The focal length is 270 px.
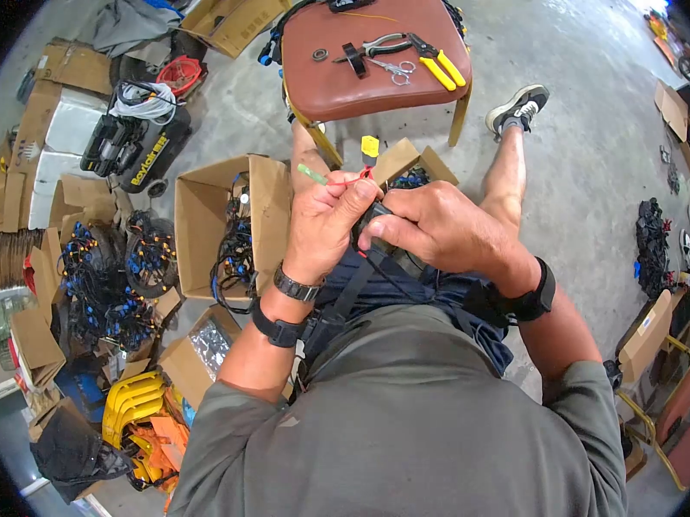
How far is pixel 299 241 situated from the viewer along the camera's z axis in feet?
0.812

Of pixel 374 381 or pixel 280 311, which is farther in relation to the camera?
pixel 280 311

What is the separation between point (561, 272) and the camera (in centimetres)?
75.0

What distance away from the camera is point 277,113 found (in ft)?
3.088

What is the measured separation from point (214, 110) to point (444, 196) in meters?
1.237

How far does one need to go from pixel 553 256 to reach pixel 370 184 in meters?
0.919

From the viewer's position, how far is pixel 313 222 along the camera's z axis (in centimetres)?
24.0

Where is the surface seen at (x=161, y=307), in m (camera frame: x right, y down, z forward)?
(-0.899, 0.232, 1.054)

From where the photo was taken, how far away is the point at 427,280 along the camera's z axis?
0.540 metres

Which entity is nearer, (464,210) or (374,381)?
(464,210)

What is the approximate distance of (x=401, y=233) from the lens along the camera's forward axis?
230 mm

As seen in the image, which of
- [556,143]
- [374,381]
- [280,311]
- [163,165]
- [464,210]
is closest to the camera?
[464,210]

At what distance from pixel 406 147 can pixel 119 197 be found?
157.4cm

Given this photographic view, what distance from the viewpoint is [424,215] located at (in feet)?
0.702

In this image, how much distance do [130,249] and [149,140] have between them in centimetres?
57.1

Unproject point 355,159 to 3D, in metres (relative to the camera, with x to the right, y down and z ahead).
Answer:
(0.036, -0.355, 0.900)

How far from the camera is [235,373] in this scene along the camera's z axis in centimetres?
29.5

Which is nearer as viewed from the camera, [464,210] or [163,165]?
[464,210]

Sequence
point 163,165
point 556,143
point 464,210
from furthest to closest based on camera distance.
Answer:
point 163,165 → point 556,143 → point 464,210

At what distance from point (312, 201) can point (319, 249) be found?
1.78 inches

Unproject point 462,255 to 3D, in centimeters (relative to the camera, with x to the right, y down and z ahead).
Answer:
(10.2, -0.3, 21.4)

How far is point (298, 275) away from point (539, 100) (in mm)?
896

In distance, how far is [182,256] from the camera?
0.773 meters
